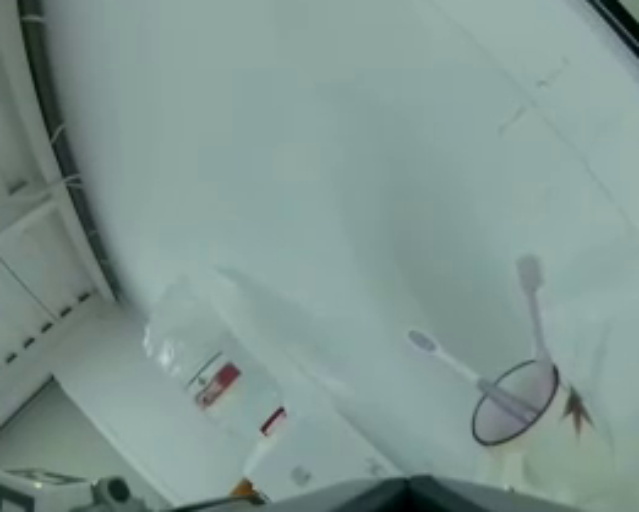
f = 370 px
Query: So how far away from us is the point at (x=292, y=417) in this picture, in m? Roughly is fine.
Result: Around 1.16 m.
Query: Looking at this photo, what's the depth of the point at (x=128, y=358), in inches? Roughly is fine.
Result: Around 142 in.
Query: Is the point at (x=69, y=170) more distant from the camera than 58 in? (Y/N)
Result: Y.
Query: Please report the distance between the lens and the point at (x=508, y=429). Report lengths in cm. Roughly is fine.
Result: Around 22 cm.
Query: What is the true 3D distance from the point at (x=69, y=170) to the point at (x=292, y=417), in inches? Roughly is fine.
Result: Around 83 in.
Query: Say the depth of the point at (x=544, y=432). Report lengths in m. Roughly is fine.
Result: Around 0.18 m.
